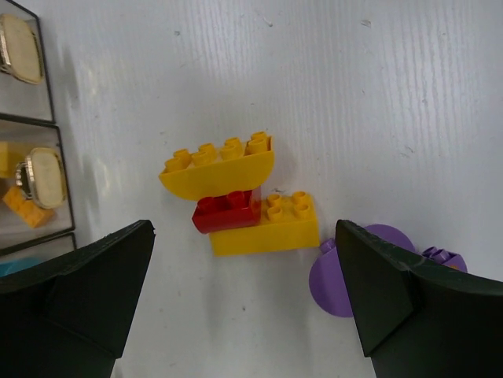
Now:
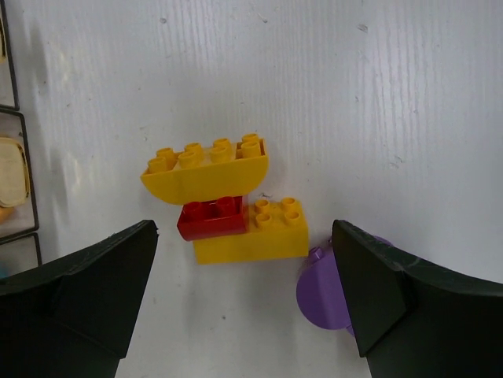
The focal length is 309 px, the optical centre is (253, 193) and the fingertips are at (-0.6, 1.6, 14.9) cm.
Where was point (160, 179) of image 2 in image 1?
[176, 178]
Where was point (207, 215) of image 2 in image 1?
[219, 209]
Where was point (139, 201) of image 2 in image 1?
[162, 200]
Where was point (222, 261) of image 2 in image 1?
[236, 252]
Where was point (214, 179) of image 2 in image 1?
[224, 175]
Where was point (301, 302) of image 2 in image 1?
[314, 292]
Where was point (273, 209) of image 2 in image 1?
[284, 202]
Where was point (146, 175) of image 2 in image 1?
[163, 174]
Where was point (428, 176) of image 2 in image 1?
[441, 165]
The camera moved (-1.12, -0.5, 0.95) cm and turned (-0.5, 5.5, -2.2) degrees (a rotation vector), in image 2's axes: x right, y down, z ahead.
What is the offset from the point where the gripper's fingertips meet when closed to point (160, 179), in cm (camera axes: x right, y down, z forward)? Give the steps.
In image 1: (176, 178)
Lens distortion: small
Without the rotation = (176, 178) rotated by (0.5, -5.5, 2.2) degrees = (144, 171)
Disparity in x = 144 − 160 = -16 px
Pixels from centre = 144 − 253 = -109 px
Depth = (focal length × move right − pixels from centre × move ahead) ÷ disparity = (309 × (-1.12) − (-109) × 0.95) ÷ (-16) = (-346.08 − (-103.55)) ÷ (-16) = -242.53 ÷ (-16) = 15.2 cm
Right of the camera = (x − centre x) × depth ÷ focal length = (160 − 253) × 15.2 ÷ 309 = -4.6 cm
Down from the camera = (y − centre y) × depth ÷ focal length = (179 − 193) × 15.2 ÷ 309 = -0.7 cm
From the fingertips = (right, down, depth) − fingertips = (-4.6, -0.7, 15.2) − (-0.6, 1.6, 14.9) = (-4.0, -2.3, 0.3) cm
Between the fingers? no
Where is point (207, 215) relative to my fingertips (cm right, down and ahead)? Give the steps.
In image 1: (219, 209)
Lens distortion: small
Without the rotation = (219, 209) rotated by (0.5, -5.5, 2.2) degrees = (188, 205)
Disparity in x = 188 − 207 = -19 px
Pixels from centre = 188 − 253 = -65 px
Depth = (focal length × move right − pixels from centre × move ahead) ÷ disparity = (309 × (-1.12) − (-65) × 0.95) ÷ (-19) = (-346.08 − (-61.75)) ÷ (-19) = -284.33 ÷ (-19) = 15.0 cm
Right of the camera = (x − centre x) × depth ÷ focal length = (207 − 253) × 15.0 ÷ 309 = -2.2 cm
Down from the camera = (y − centre y) × depth ÷ focal length = (215 − 193) × 15.0 ÷ 309 = 1.1 cm
From the fingertips = (right, down, depth) − fingertips = (-2.2, 1.1, 15.0) − (-0.6, 1.6, 14.9) = (-1.6, -0.5, 0.1) cm
Between the fingers? yes
